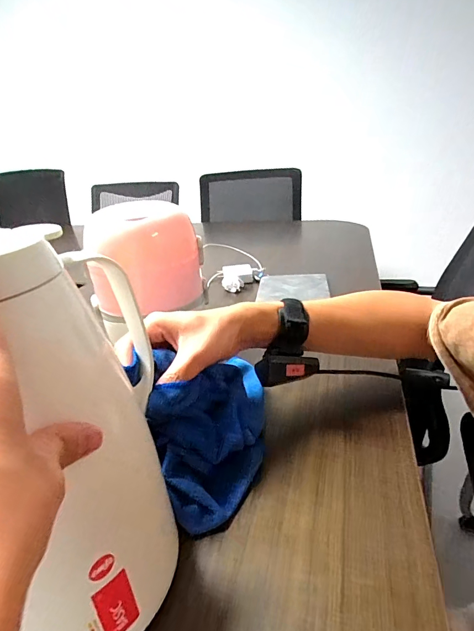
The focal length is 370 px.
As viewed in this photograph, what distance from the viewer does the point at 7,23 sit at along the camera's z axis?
52.20 inches

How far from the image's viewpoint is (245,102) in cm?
115.8

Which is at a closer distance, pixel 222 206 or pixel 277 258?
pixel 277 258

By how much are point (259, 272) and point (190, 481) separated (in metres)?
0.605

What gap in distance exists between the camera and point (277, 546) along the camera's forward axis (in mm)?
294

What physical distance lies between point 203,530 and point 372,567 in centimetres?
13.4

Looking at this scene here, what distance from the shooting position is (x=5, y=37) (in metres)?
1.375

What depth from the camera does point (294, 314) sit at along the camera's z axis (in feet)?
1.276

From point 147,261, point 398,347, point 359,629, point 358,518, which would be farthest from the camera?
point 147,261

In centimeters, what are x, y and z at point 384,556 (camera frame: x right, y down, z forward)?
(11.3, 18.6, 28.0)

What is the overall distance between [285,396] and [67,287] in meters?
0.338

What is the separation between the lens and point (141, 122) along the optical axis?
1444 mm

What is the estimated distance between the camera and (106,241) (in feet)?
1.585

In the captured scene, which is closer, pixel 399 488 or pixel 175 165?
pixel 399 488

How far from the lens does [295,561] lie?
0.282 meters

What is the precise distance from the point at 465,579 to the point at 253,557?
1105 millimetres

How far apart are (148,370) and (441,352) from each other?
0.970ft

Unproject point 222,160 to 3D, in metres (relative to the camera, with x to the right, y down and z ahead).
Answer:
(-0.063, -0.668, 1.569)

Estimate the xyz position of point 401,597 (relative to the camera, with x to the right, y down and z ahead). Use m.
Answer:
(0.115, 0.197, 0.255)

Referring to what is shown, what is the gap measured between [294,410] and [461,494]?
0.968 m

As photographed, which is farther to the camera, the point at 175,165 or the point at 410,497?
the point at 175,165

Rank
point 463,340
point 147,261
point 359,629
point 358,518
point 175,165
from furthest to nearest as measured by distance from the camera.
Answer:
point 175,165
point 147,261
point 463,340
point 358,518
point 359,629

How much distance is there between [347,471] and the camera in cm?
35.7
